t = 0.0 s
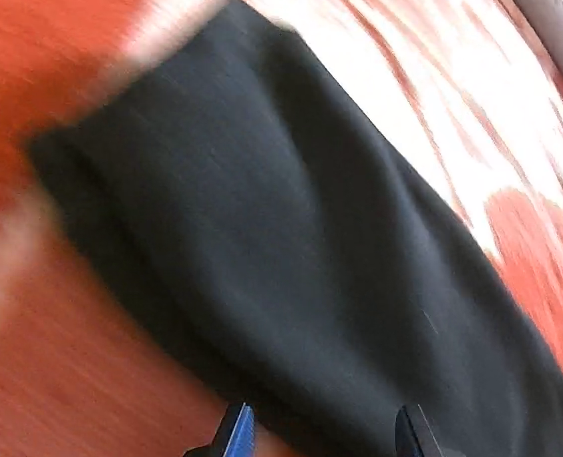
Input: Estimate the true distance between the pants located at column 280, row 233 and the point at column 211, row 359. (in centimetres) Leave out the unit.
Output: 6.3
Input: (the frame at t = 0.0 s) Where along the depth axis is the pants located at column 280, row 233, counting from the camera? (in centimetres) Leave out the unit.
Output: 18.7
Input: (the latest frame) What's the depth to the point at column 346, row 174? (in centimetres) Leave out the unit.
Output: 21.6
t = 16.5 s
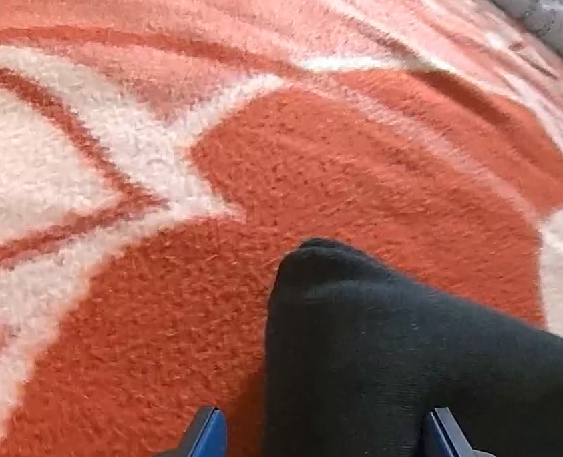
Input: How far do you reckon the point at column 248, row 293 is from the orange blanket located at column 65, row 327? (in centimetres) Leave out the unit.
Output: 8.7
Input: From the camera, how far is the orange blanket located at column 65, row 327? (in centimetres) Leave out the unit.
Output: 15.8
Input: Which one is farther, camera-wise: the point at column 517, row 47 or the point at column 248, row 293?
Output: point at column 517, row 47
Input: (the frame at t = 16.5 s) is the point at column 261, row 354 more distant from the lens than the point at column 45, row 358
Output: yes
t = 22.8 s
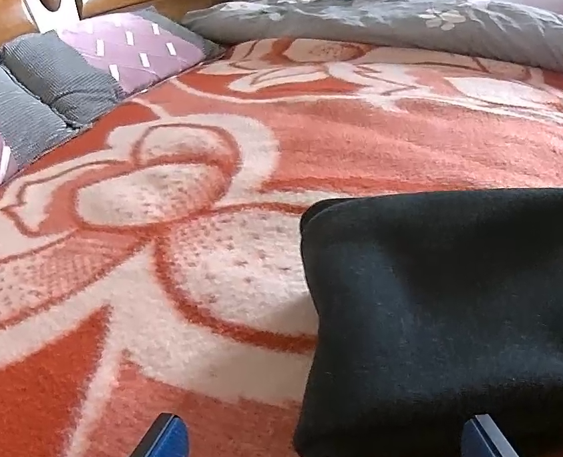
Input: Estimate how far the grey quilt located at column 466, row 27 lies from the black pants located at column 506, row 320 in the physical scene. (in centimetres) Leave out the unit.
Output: 87.3
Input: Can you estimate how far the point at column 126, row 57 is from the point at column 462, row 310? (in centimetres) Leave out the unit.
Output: 96.6
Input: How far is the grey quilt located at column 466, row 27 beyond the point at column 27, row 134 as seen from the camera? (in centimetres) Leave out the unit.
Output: 15.4
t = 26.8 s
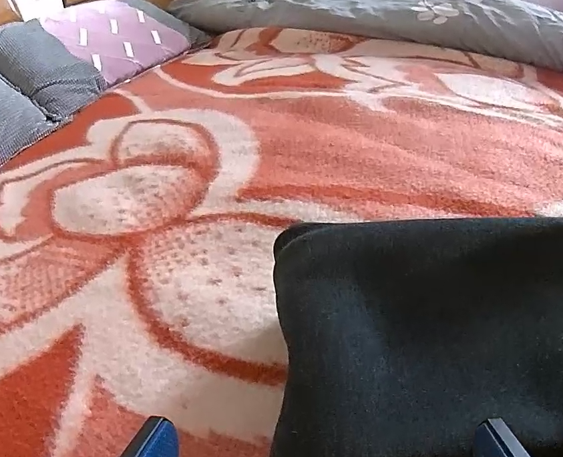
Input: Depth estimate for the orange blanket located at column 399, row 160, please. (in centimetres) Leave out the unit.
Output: 41.6
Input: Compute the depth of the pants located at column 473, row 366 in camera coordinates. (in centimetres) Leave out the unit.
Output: 15.2
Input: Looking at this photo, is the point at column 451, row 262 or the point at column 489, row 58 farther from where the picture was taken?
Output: point at column 489, row 58
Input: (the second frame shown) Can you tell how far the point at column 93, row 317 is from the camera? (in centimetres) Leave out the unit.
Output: 16.5
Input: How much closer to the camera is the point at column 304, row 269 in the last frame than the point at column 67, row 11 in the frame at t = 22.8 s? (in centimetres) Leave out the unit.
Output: 67.5
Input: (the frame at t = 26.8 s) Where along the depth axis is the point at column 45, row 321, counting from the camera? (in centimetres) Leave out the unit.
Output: 27.7
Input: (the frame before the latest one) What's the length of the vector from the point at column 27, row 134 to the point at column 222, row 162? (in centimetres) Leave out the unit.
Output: 44.8
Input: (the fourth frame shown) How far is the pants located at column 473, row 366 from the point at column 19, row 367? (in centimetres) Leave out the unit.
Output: 28.8
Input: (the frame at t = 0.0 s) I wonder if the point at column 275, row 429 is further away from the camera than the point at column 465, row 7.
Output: no
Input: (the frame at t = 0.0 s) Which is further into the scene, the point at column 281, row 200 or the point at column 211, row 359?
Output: point at column 281, row 200
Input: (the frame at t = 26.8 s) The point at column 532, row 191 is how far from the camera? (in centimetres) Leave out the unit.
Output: 35.6
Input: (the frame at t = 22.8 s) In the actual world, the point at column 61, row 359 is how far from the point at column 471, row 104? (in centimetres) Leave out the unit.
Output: 60.3
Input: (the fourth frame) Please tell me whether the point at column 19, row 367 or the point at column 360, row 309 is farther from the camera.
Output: point at column 19, row 367
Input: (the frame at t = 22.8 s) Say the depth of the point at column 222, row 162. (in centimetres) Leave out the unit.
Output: 46.3
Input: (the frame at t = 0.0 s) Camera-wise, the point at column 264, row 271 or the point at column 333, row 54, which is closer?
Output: point at column 264, row 271
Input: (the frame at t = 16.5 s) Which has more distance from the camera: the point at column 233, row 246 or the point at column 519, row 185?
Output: point at column 519, row 185
